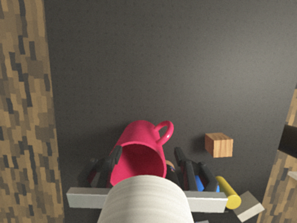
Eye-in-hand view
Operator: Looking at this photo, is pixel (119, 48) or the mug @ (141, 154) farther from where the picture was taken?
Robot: the mug @ (141, 154)
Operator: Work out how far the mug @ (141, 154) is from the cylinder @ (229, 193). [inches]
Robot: 8.0 inches
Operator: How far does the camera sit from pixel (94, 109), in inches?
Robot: 10.3 inches
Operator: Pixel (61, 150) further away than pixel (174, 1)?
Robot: yep
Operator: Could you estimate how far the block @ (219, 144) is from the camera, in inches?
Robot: 9.3 inches
